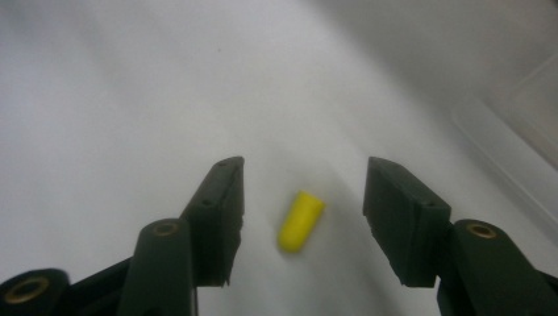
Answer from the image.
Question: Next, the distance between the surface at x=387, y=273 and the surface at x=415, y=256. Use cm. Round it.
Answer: 5 cm

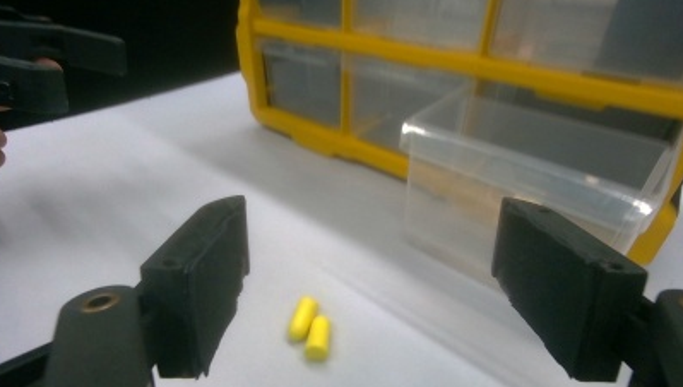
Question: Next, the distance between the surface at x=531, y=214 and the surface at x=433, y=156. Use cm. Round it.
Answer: 11 cm

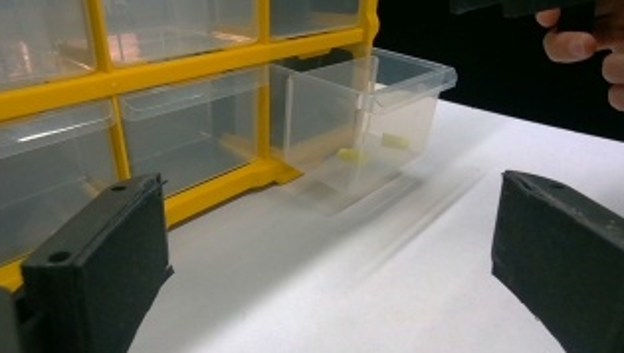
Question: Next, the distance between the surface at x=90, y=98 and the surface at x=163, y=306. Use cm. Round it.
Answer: 12 cm

